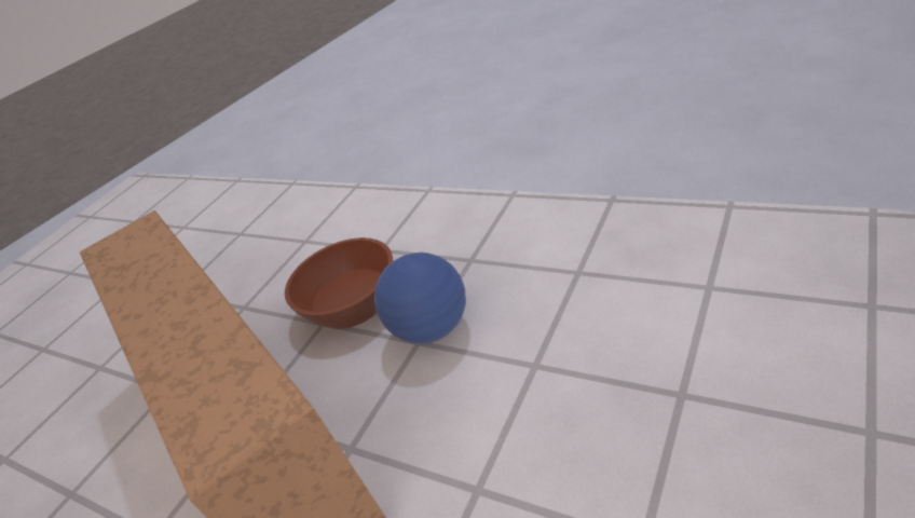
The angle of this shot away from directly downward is 53 degrees.
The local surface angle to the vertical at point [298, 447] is 0 degrees.
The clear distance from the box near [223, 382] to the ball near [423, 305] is 4.6 centimetres.
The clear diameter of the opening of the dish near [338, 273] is 5.1 centimetres.
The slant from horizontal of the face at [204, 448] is 0 degrees.
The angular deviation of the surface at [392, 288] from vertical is 54 degrees.
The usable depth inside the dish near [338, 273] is 1.4 centimetres.
